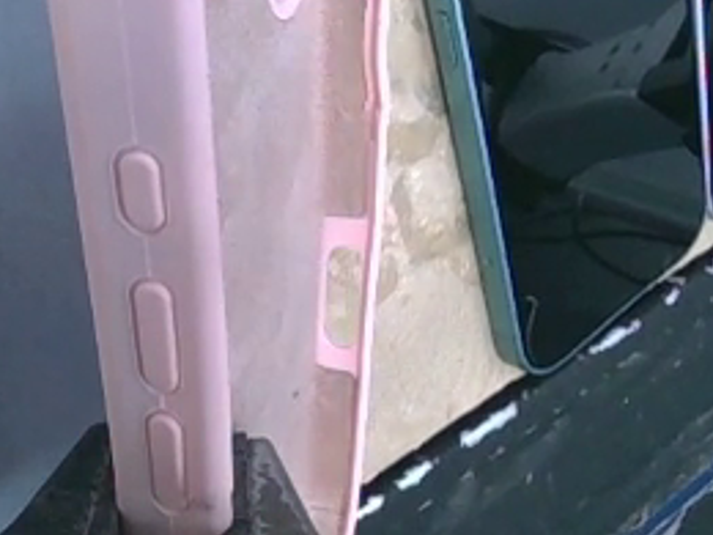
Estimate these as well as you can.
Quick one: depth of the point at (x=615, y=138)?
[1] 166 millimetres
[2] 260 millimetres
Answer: [2] 260 millimetres
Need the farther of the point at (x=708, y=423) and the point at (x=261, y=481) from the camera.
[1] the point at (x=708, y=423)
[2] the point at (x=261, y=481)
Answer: [1] the point at (x=708, y=423)
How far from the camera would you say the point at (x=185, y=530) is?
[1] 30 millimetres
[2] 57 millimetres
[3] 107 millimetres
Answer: [3] 107 millimetres
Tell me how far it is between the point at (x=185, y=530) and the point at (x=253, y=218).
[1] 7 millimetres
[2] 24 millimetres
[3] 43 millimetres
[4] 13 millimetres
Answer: [3] 43 millimetres
